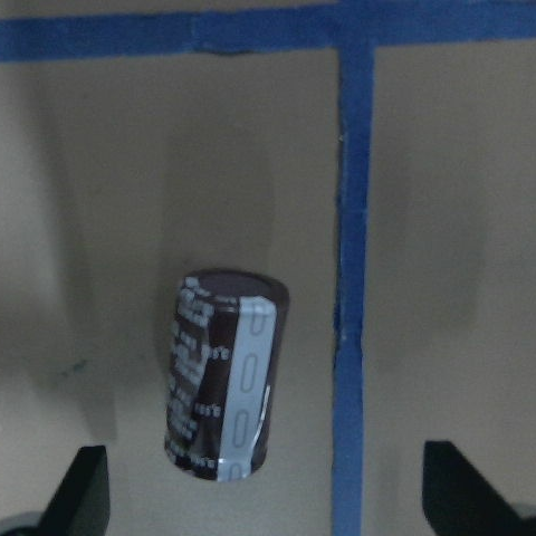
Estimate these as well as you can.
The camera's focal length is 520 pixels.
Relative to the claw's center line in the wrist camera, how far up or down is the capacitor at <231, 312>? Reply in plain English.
In the eye-in-hand camera, the up/down gap between the gripper's aim and the capacitor at <231, 312> is 5.1cm up.
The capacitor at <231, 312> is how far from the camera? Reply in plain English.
The camera is separated from the capacitor at <231, 312> by 12.4cm.
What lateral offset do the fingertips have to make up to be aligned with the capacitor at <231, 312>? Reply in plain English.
Seen from the wrist camera, the capacitor at <231, 312> is offset from the fingertips by 1.0cm left.
